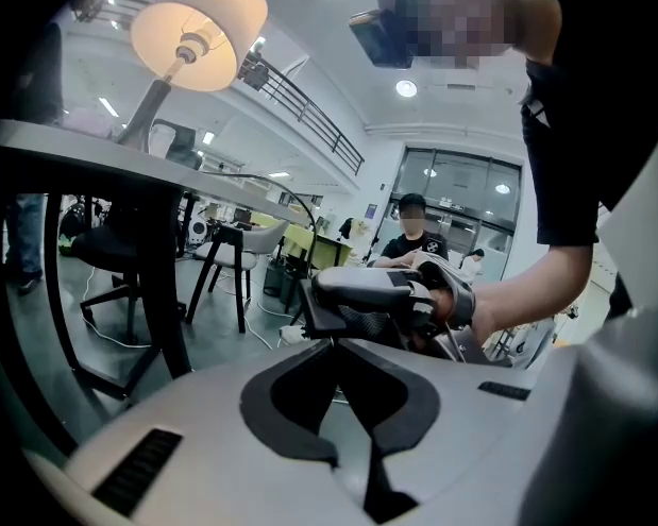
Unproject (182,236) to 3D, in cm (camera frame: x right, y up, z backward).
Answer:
(-76.8, 13.9, -67.1)

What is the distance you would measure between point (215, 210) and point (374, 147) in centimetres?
479.1

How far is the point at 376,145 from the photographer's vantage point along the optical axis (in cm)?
428.9

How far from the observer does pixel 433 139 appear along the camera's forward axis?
327.1 cm

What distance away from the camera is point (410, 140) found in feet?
11.98

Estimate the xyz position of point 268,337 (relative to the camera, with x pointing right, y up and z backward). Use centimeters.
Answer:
(-38.4, -47.1, -93.4)

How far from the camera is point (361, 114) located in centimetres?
364.8

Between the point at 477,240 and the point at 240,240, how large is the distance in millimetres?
4546

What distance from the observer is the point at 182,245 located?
69.2 cm

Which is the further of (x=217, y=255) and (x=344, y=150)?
(x=344, y=150)

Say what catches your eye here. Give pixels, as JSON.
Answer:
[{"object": "lamp", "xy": [198, 28]}, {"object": "dark table", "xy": [88, 150]}]

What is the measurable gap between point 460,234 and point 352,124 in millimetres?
4165

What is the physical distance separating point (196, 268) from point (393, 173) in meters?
4.88

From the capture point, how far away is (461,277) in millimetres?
133

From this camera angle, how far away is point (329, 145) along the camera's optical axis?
341.2 centimetres

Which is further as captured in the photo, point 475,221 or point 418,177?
point 418,177

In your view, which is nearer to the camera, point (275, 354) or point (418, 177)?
point (275, 354)

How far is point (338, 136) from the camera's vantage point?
11.668 feet
